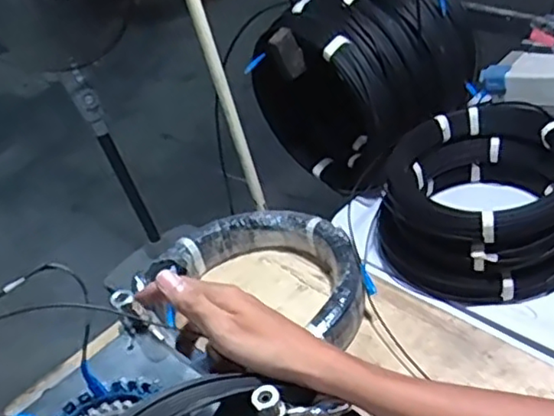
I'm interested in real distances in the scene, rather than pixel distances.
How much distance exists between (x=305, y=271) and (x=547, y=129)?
0.433 m

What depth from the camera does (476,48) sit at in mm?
1164

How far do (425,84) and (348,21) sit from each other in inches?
6.26

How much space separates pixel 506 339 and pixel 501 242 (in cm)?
13.5

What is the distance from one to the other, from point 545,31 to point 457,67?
6.35 inches

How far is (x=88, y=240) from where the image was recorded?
2432 millimetres

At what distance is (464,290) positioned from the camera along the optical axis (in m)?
0.844

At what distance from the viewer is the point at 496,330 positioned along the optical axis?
0.795 metres

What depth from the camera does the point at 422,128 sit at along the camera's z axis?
3.268 ft

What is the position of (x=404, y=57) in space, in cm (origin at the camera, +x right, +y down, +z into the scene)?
(21.1, -24.3, 100.8)

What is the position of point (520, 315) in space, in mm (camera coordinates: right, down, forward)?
(350, 152, 818)

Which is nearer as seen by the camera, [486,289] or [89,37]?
[486,289]

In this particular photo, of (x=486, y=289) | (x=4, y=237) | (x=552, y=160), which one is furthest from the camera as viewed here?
(x=4, y=237)

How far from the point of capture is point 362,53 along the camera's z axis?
97.6 cm

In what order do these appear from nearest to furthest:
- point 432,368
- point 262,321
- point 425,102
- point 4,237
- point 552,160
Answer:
point 262,321
point 432,368
point 552,160
point 425,102
point 4,237

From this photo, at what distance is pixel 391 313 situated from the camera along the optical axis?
2.750 feet

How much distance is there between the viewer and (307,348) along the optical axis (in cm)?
44.8

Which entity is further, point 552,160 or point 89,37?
point 89,37

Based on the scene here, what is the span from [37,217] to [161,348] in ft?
7.446

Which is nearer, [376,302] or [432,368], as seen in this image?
[432,368]

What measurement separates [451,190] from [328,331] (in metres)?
0.412

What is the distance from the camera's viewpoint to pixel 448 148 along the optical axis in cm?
101.4

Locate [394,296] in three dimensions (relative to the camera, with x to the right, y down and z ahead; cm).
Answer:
(17.1, 12.9, 86.4)
